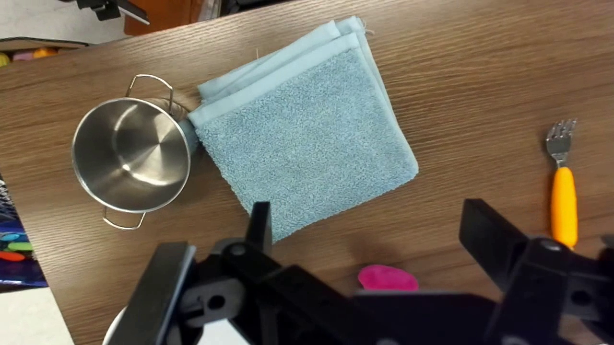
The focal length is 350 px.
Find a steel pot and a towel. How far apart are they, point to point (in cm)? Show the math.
Steel pot: at (134, 158), depth ≈ 36.2 cm
Towel: at (307, 143), depth ≈ 34.9 cm
Offset in the image plane ≈ 17.9 cm
Depth offset = 36.2 − 34.9 = 1.3 cm
Distance = √(offset in the image plane² + depth offset²) = √(17.9² + 1.3²) = 17.9 cm
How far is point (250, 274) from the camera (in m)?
0.10
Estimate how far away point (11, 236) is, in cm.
95.5
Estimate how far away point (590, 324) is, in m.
0.12
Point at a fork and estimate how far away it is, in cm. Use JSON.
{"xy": [563, 206], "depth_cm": 37.3}
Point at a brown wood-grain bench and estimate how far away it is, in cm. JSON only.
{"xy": [479, 71], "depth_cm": 34.9}
